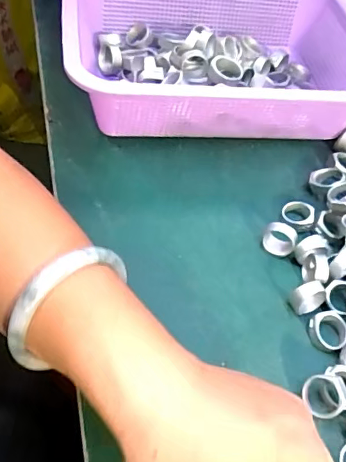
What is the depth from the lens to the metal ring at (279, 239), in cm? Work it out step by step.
Edges: (261, 239), (297, 239)
True size across the line of sight ≈ 2.6 cm
Size in the image = 297 − 261 = 36 px
Focal length ≈ 500 px
Distance from the camera = focal length × true size / size in the image = 500 × 2.6 / 36 = 36.1 cm
